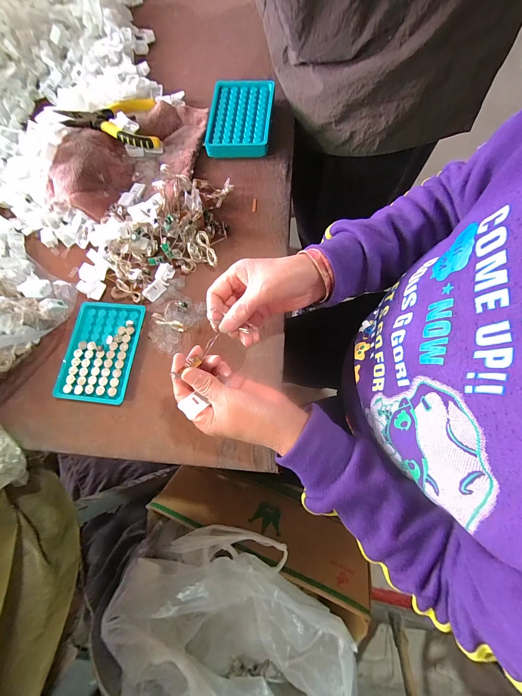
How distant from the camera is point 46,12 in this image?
0.538 m

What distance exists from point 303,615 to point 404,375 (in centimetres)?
39.7

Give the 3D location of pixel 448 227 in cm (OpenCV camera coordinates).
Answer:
(20.0, -12.8, 28.9)

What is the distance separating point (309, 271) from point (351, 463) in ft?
0.608

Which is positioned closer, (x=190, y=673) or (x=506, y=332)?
(x=506, y=332)

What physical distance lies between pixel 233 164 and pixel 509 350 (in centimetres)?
43.5

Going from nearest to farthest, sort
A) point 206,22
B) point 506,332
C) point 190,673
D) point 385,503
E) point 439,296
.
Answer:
point 506,332 < point 439,296 < point 385,503 < point 190,673 < point 206,22

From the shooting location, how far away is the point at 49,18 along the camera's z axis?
54.0 cm

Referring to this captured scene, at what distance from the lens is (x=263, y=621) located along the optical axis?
0.422m

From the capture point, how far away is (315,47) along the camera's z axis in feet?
1.112

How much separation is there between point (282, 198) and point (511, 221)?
297mm

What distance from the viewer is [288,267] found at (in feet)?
0.873

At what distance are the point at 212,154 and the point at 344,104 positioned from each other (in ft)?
0.660

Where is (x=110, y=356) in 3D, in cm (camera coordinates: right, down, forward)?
(-19.4, 1.0, 34.9)

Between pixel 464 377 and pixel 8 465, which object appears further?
pixel 8 465

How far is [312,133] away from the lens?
43.8 centimetres

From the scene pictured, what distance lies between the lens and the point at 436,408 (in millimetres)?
197

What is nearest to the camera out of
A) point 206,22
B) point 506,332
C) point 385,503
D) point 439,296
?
point 506,332

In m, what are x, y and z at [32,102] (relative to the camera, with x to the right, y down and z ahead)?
(-0.435, -0.468, 0.517)

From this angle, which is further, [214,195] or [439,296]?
[214,195]

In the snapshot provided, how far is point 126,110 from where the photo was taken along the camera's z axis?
444mm

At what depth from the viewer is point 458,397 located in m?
0.175

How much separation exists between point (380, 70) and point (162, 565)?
778mm
